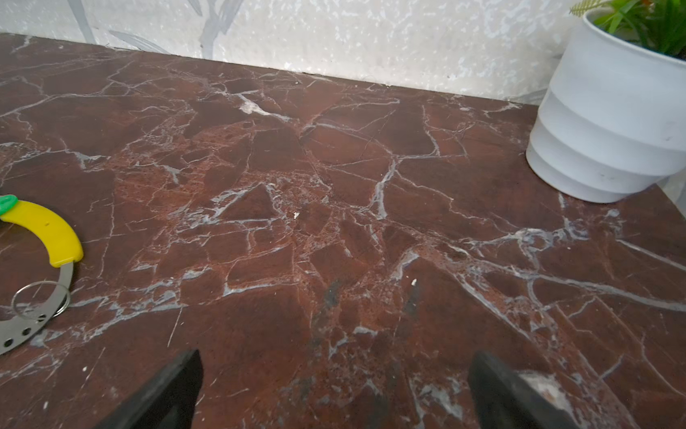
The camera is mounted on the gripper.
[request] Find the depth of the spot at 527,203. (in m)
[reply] around 0.256 meters
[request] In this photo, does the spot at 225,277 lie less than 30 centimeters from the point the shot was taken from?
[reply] yes
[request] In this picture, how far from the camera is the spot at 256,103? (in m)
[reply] around 0.323 meters
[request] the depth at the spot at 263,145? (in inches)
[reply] around 10.8 inches
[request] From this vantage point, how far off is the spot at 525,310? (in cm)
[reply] around 19.2 centimeters
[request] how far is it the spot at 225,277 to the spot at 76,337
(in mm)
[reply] around 85 millimeters
